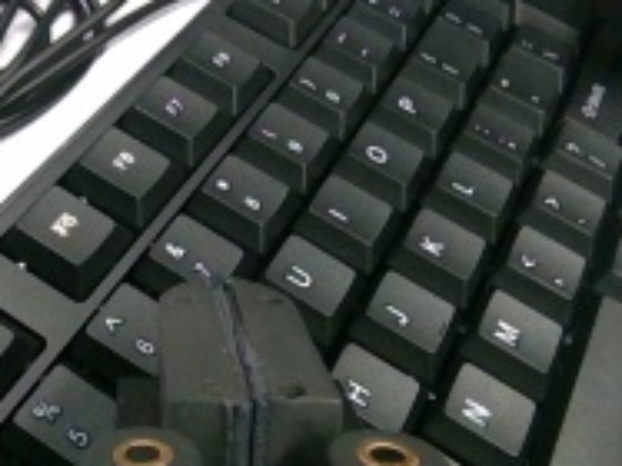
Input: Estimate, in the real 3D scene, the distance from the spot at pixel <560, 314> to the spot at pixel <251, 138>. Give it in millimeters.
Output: approx 69 millimeters
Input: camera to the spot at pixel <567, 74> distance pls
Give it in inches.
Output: About 7.9 inches from the camera.
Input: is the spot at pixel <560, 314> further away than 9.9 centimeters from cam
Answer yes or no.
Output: yes
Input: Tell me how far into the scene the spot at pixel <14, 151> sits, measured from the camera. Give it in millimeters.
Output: Close to 159 millimeters.
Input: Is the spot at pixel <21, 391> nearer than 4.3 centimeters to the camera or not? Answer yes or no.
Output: no
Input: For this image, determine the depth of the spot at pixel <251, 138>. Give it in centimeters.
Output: It's 15.2 centimeters away.
